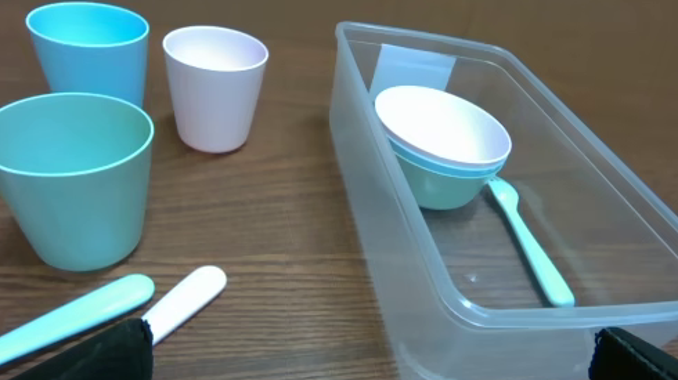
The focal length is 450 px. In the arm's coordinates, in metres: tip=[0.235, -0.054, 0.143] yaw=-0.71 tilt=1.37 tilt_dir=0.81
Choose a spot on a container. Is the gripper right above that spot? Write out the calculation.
Container: at (482, 343)
Where the gripper would land: below the picture
Gap right in the picture ≈ 0.070 m
Gap up in the picture ≈ 0.059 m
Picture right, in the arm's axes = (cos(yaw), sin(yaw)) = (cos(-0.71), sin(-0.71)) = (0.758, -0.652)
Picture up, in the arm's axes = (-sin(yaw), cos(yaw)) = (0.652, 0.758)
Move = gap right * picture right + gap up * picture up = 0.070 * (0.758, -0.652) + 0.059 * (0.652, 0.758) = (0.092, -0.001) m
Target = tip + move = (0.235, -0.054) + (0.092, -0.001) = (0.327, -0.055) m
Length of the move = sqrt(0.092^2 + (-0.001)^2) = 0.092 m
Lined up (within 0.02 m)? 0.092 >= 0.02, so no
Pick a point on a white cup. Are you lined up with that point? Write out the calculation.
White cup: at (215, 57)
Where the gripper would land: below the picture
Gap right in the picture ≈ -0.113 m
Gap up in the picture ≈ 0.303 m
Picture right, in the arm's axes = (cos(yaw), sin(yaw)) = (cos(-0.71), sin(-0.71)) = (0.758, -0.652)
Picture up, in the arm's axes = (-sin(yaw), cos(yaw)) = (0.652, 0.758)
Move = gap right * picture right + gap up * picture up = -0.113 * (0.758, -0.652) + 0.303 * (0.652, 0.758) = (0.112, 0.303) m
Target = tip + move = (0.235, -0.054) + (0.112, 0.303) = (0.347, 0.249) m
Length of the move = sqrt(0.112^2 + 0.303^2) = 0.323 m
Lined up (within 0.02 m)? 0.323 >= 0.02, so no
